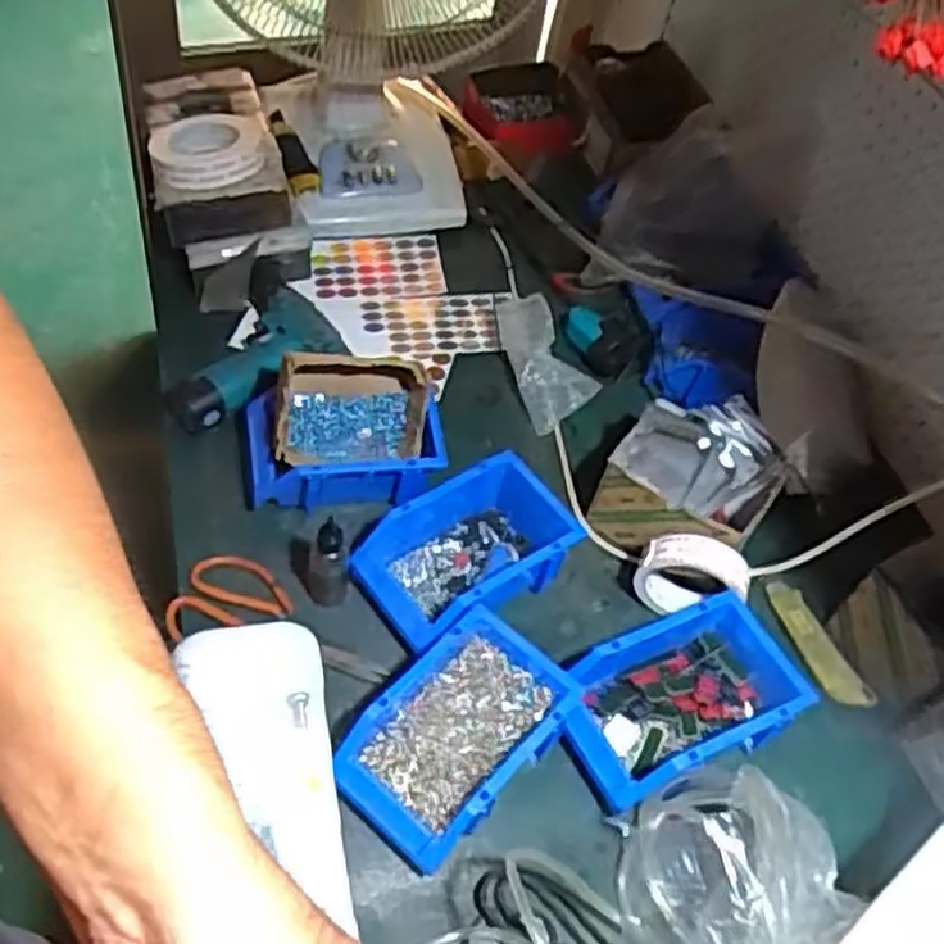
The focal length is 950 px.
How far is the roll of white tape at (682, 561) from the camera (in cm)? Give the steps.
Edge pixels: (633, 589), (750, 567)
Physical size ≈ 10.7 cm
Size in the image = √((750 - 633)² + (589 - 567)²) = 119 px
Depth = focal length × physical size / size in the image = 950 × 10.7 / 119 = 85.4 cm
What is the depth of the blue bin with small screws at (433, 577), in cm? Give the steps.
Edge pixels: (369, 599), (557, 498)
Physical size ≈ 19.7 cm
Size in the image = √((557 - 369)² + (599 - 498)²) = 213 px
Depth = focal length × physical size / size in the image = 950 × 19.7 / 213 = 87.9 cm
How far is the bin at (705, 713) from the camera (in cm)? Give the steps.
Edge pixels: (568, 749), (780, 646)
Physical size ≈ 19.5 cm
Size in the image = √((780 - 568)² + (749 - 646)²) = 236 px
Depth = focal length × physical size / size in the image = 950 × 19.5 / 236 = 78.5 cm
